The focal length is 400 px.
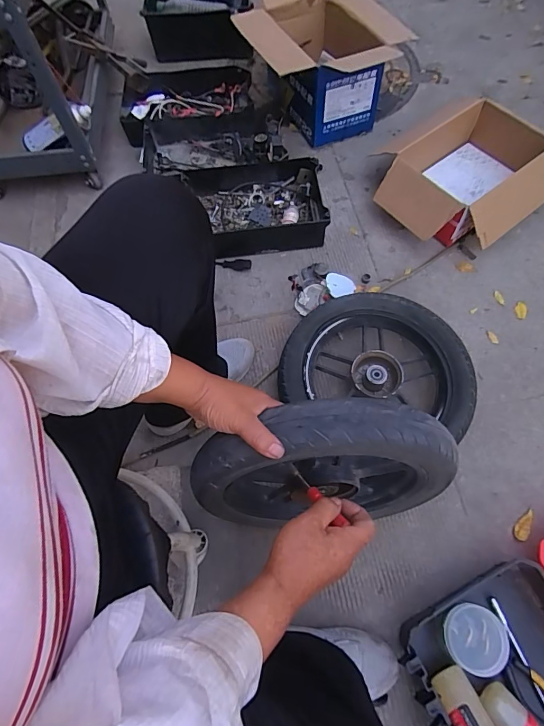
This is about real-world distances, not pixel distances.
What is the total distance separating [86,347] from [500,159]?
117.6 centimetres

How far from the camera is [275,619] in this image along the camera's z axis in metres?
0.329

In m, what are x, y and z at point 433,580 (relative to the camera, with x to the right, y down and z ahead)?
(0.267, 0.359, 0.661)

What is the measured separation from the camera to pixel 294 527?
15.05 inches

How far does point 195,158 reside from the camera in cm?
111.4

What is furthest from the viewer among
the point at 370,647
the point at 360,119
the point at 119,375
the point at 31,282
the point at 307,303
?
the point at 360,119

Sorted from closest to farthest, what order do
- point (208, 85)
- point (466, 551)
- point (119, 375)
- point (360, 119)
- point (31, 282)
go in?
point (31, 282), point (119, 375), point (466, 551), point (360, 119), point (208, 85)

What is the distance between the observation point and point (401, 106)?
3.960 ft

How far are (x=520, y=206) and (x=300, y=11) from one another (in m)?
0.846

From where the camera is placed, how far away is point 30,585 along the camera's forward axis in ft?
0.653

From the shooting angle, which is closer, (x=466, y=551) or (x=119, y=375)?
(x=119, y=375)

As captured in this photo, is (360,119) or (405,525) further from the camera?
(360,119)

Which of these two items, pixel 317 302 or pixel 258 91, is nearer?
pixel 317 302

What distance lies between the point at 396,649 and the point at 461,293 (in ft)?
2.298

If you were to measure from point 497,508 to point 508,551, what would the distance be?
6.7 cm

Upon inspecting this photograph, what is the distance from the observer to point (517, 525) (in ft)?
2.264

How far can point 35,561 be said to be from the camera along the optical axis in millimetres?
205

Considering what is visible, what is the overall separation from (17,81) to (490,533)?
1613 millimetres

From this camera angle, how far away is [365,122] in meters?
1.111

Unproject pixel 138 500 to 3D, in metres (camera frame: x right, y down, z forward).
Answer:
(-0.172, 0.178, 0.527)

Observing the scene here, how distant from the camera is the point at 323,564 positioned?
367 mm

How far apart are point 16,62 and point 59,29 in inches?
6.10

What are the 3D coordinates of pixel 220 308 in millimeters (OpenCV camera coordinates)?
(-114, -123, 901)
